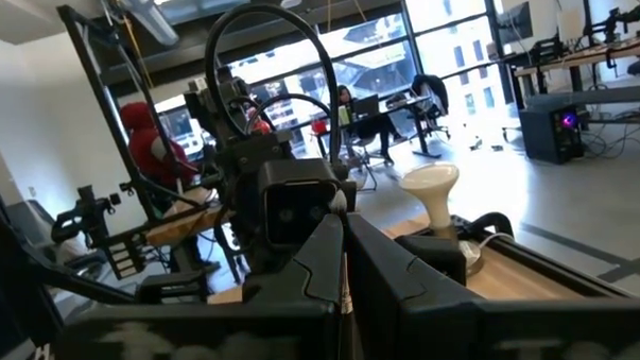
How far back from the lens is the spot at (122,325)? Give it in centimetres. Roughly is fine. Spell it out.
three centimetres

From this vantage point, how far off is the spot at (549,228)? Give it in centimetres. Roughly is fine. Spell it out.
two hundred fifteen centimetres

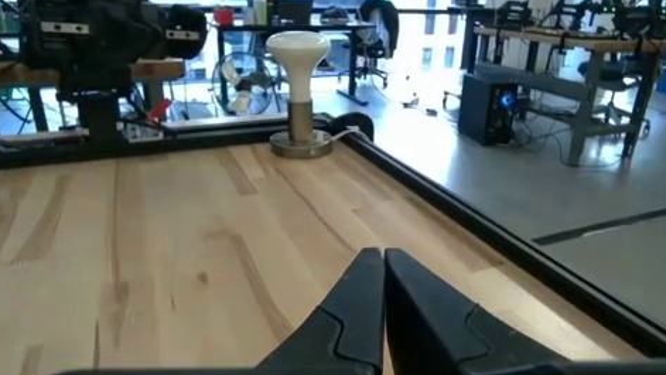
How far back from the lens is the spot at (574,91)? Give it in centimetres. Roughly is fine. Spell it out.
three hundred twenty-one centimetres

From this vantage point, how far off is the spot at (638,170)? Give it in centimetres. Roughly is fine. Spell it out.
three hundred eight centimetres

